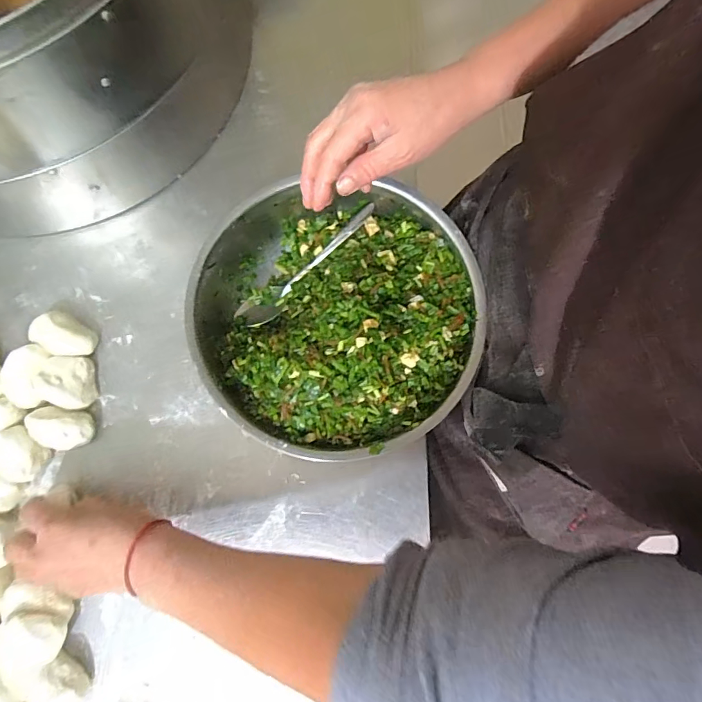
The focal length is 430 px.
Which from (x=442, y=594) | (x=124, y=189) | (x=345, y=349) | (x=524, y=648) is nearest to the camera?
(x=524, y=648)

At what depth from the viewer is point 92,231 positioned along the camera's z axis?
1.532 ft

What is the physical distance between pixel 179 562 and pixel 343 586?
4.80 inches

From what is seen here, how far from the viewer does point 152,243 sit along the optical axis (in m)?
0.468

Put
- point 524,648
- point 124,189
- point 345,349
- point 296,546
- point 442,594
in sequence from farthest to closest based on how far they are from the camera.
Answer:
point 124,189 → point 296,546 → point 345,349 → point 442,594 → point 524,648

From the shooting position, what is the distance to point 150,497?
0.423m

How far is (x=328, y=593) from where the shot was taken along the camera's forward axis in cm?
26.9

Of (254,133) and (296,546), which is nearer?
(296,546)

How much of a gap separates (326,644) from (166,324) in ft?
1.119

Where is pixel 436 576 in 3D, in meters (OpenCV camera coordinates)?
(0.045, 0.119, 0.229)

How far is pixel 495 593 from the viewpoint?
198 millimetres

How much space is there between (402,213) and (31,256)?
1.300 feet

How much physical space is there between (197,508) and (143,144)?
0.370m

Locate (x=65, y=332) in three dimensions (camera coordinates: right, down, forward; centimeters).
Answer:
(-27.9, -1.8, 42.3)

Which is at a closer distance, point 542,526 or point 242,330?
point 542,526

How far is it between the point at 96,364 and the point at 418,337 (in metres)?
0.324

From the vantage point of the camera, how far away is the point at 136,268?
0.463 metres

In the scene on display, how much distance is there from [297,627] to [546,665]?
0.144 meters

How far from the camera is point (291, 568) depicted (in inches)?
11.64

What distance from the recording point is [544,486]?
36.1 centimetres

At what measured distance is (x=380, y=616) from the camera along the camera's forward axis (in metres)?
0.230

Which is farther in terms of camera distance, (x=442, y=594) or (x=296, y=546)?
(x=296, y=546)

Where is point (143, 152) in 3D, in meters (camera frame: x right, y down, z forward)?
(-0.215, -0.206, 0.448)
